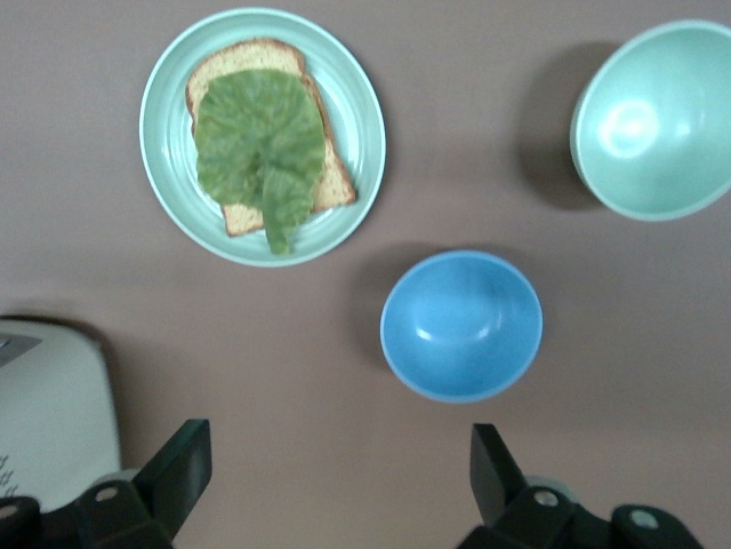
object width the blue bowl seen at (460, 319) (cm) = 13
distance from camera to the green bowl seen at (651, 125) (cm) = 36
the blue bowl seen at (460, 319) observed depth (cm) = 41
